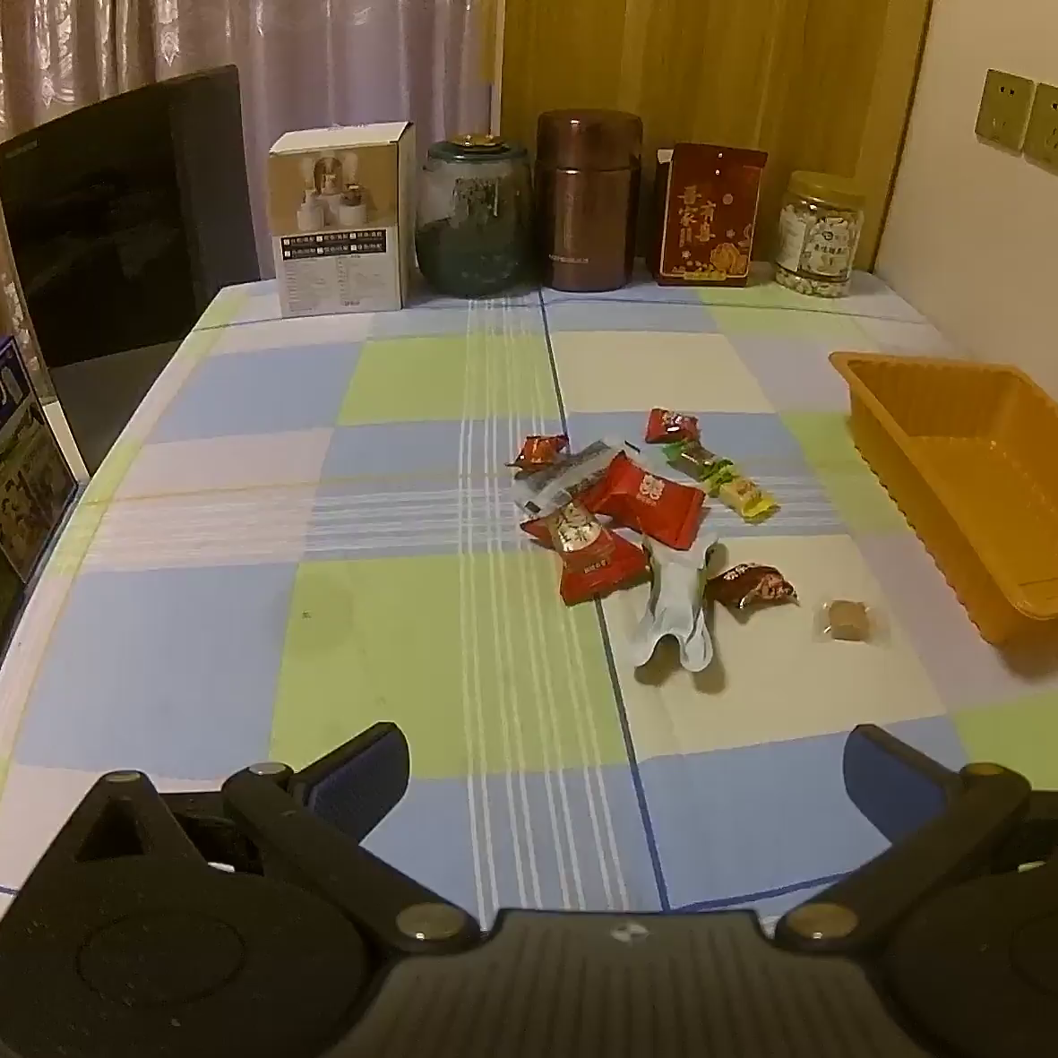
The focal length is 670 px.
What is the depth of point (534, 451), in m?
0.44
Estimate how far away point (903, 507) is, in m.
0.44
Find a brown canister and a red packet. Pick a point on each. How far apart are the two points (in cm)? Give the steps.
Brown canister: at (588, 151), depth ≈ 57.2 cm
Red packet: at (667, 511), depth ≈ 40.2 cm
Gap across the image ≈ 38.4 cm
Depth gap = 57.2 - 40.2 = 17.0 cm
Total distance = sqrt(gap across the image^2 + depth gap^2) = sqrt(38.4^2 + 17.0^2) = 42.0 cm
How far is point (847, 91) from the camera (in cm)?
62.8
